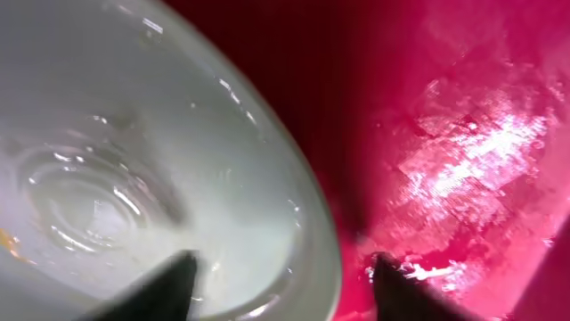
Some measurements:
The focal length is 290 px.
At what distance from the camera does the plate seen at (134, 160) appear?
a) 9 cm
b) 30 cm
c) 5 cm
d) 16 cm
a
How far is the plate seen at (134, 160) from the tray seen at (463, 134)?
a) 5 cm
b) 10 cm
b
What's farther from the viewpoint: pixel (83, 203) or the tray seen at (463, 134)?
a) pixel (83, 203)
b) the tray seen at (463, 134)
a
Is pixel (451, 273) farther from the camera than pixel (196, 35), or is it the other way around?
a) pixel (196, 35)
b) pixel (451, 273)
b
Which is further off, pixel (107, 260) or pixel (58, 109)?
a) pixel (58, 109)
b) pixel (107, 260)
b
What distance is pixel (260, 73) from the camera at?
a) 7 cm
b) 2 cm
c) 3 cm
a
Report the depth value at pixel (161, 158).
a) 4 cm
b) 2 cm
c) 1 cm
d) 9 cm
d
